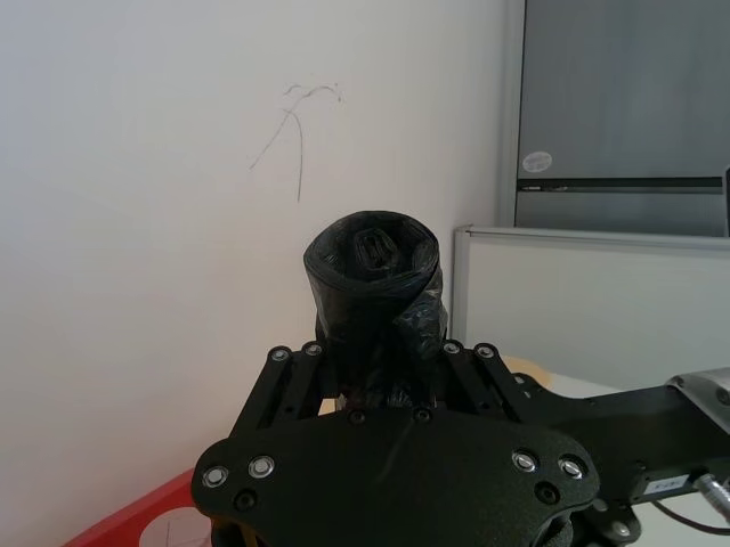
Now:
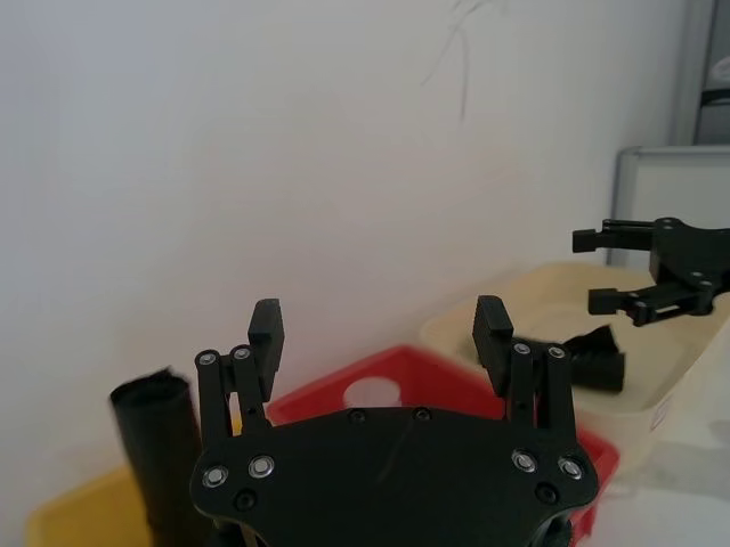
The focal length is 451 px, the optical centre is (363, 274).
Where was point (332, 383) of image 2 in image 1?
[134, 512]
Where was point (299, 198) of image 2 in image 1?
[95, 290]
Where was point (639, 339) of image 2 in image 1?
hidden
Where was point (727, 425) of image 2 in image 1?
hidden
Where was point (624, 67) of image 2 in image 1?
[454, 155]
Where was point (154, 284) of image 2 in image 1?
out of view
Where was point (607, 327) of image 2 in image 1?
hidden
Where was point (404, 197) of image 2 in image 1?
[233, 282]
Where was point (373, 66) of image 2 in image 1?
[193, 145]
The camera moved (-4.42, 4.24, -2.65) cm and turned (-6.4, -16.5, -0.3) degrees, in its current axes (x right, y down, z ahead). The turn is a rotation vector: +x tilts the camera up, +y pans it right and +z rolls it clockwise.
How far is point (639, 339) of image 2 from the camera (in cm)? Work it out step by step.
In image 1: hidden, so can't triangulate
Estimated depth ≈ 62.9 cm
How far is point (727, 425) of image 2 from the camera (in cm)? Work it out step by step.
In image 1: hidden, so can't triangulate
Estimated depth ≈ 47.1 cm
